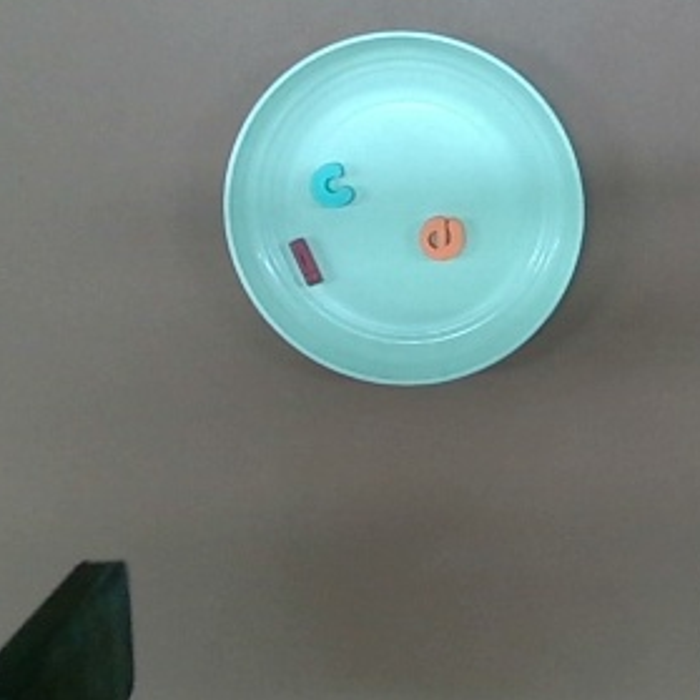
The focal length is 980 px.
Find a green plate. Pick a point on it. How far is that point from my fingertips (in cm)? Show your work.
Where the fingertips would meet: at (421, 581), depth ≈ 16.4 cm
Green plate: at (392, 134), depth ≈ 54.5 cm
Forward = object depth − fingertip depth = 54.5 − 16.4 = 38.1 cm
Right of the fingertips ≈ -4.0 cm
Down from the fingertips ≈ -10.7 cm
Straight-line distance = √(forward² + right² + down²) = √(38.1² + (-4.0)² + (-10.7)²) = 39.8 cm
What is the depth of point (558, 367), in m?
0.577
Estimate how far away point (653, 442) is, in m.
0.585
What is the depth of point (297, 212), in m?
0.553
